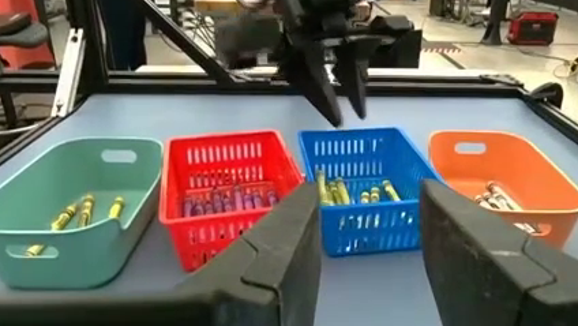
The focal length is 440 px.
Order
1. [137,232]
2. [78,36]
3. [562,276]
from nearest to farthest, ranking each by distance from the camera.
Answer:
[562,276], [137,232], [78,36]

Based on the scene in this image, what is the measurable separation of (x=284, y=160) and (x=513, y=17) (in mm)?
4639

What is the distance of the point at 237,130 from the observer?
61.5 centimetres

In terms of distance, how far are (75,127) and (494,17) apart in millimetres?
4338

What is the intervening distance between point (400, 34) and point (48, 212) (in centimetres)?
36.5

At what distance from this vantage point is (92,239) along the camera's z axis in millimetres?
316

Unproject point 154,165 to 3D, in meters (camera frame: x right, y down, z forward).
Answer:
(-0.129, 0.002, 0.444)

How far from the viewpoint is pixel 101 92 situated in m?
0.761

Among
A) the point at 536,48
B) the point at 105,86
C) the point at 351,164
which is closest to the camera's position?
the point at 351,164

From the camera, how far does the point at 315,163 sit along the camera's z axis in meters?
0.473

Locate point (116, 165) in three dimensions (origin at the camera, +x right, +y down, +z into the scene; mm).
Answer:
(-167, 2, 450)

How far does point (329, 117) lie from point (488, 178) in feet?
0.662

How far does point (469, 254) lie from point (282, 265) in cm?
3.2

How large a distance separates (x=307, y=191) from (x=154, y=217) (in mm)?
353

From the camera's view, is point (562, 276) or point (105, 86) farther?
point (105, 86)

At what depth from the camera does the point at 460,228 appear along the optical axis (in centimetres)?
7.8

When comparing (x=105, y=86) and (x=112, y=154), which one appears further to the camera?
(x=105, y=86)

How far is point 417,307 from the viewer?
0.317m

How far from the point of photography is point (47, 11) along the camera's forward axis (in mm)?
3330

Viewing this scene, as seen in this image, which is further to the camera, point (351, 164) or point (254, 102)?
point (254, 102)

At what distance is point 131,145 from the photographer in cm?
44.2

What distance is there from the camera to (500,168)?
1.495ft

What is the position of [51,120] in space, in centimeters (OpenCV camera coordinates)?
(-33.0, -6.0, 64.4)
